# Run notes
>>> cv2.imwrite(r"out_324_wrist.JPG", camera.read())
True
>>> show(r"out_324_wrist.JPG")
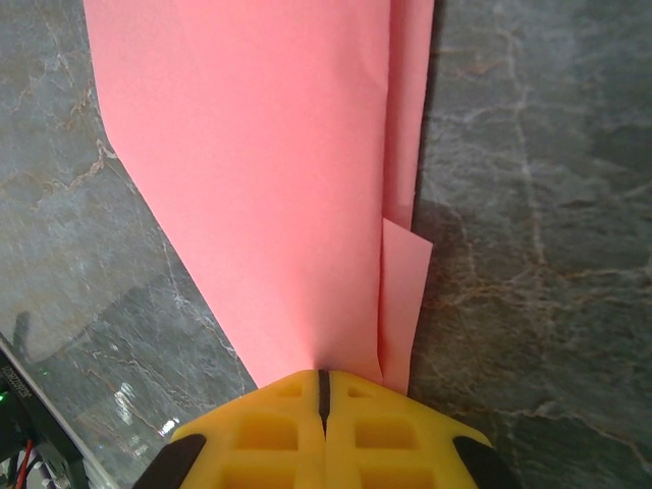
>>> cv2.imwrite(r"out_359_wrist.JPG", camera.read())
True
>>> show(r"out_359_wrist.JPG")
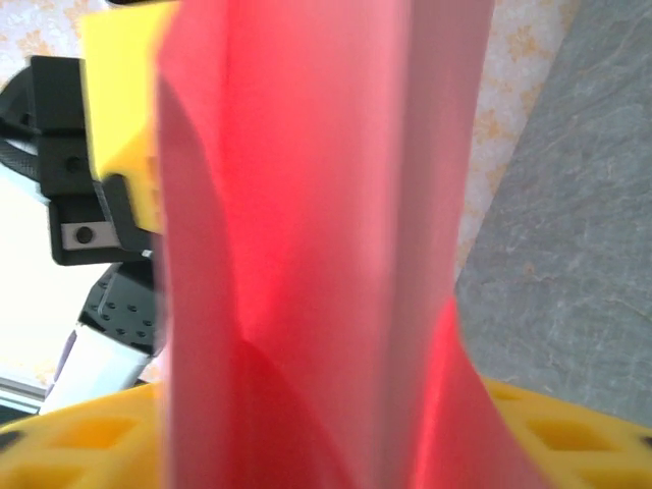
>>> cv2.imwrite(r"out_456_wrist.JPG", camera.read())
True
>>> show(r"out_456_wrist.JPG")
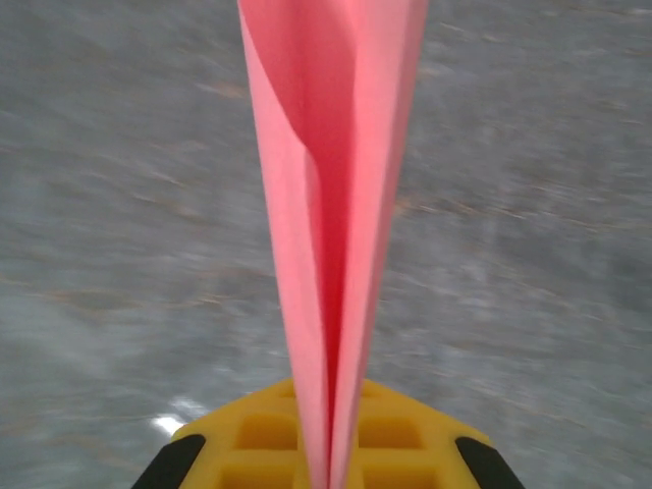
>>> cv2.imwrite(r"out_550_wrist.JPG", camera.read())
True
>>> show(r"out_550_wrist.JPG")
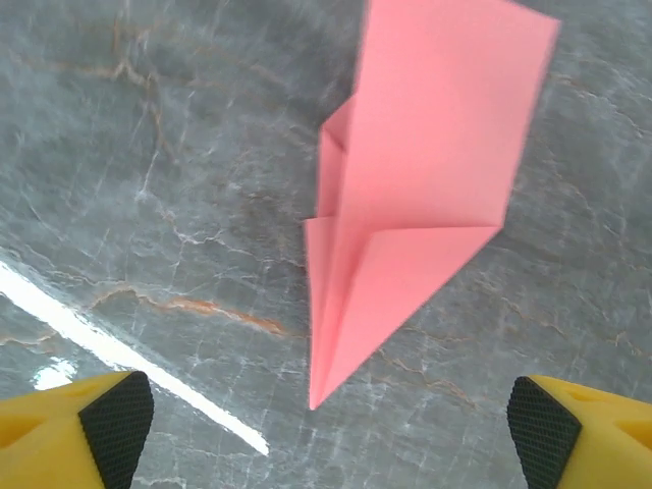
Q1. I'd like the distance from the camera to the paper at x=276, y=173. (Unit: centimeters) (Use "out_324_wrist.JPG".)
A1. It's about 7.9 cm away.

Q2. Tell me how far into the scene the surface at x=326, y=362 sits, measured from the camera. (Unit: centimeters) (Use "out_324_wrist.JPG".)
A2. Maybe 8.9 cm.

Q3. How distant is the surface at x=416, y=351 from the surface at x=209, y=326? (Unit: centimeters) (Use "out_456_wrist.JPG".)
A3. ~14.5 cm

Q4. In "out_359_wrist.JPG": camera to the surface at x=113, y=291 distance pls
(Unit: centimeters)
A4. The camera is 23.5 cm from the surface at x=113, y=291.

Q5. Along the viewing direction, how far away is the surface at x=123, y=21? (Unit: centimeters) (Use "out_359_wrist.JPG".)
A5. That's 7.6 cm.

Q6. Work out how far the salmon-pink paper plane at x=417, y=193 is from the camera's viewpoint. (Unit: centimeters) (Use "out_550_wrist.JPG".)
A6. Roughly 18.8 cm.

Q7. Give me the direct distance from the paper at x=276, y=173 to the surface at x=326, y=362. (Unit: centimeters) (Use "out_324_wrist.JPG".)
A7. It's about 4.3 cm.

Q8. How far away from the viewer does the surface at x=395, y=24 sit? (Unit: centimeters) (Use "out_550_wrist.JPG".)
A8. Approximately 18.2 cm.

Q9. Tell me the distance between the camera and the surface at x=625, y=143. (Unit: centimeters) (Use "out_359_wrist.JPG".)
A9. I'd estimate 39.7 cm.

